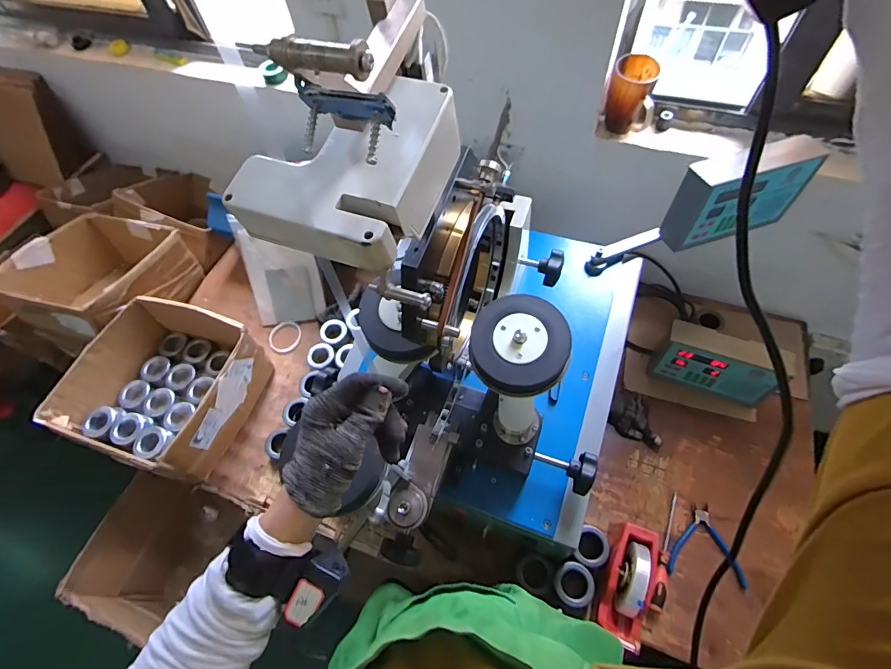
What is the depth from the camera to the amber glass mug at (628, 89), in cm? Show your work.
Opposite edges: (648, 55), (605, 129)
Physical span across the line of sight ≈ 16.6 cm
Apparent span = √((648 − 605)² + (129 − 55)²) = 86 px
Focal length ≈ 430 px
Depth = focal length × physical span ÷ apparent span = 430 × 16.6 ÷ 86 = 83.0 cm
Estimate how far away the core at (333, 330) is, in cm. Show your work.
Opposite edges: (319, 332), (347, 332)
Physical span across the line of sight ≈ 7.3 cm
Apparent span = 347 − 319 = 28 px
Depth = focal length × physical span ÷ apparent span = 430 × 7.3 ÷ 28 = 112.1 cm
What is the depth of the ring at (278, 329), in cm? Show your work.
Opposite edges: (284, 321), (284, 354)
Physical span across the line of sight ≈ 8.7 cm
Apparent span = 354 − 321 = 33 px
Depth = focal length × physical span ÷ apparent span = 430 × 8.7 ÷ 33 = 113.4 cm
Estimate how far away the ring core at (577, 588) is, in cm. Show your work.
Opposite edges: (574, 561), (574, 610)
Physical span across the line of sight ≈ 8.7 cm
Apparent span = 610 − 561 = 49 px
Depth = focal length × physical span ÷ apparent span = 430 × 8.7 ÷ 49 = 76.3 cm
